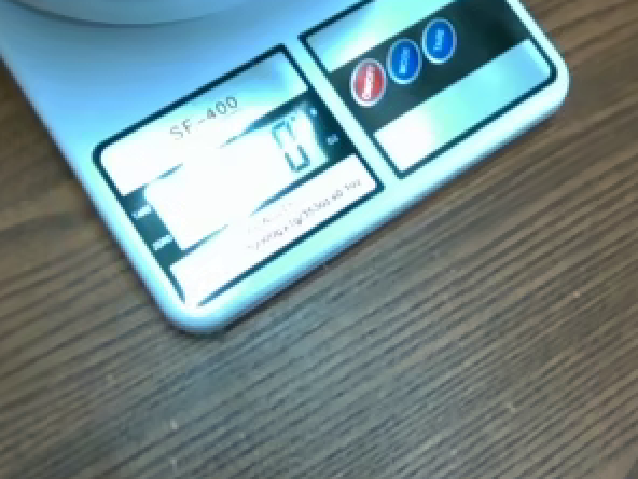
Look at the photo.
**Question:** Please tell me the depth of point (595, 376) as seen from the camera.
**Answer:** 20.9cm

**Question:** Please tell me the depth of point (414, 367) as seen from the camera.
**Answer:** 20.7cm

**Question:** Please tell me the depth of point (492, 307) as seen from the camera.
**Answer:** 21.5cm

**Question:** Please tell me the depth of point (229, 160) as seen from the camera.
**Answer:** 20.5cm

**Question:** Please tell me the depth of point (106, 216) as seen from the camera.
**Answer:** 19.8cm

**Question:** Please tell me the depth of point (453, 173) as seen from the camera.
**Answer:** 21.5cm

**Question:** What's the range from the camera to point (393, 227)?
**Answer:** 22.1cm

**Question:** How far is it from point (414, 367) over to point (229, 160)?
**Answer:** 8.2cm

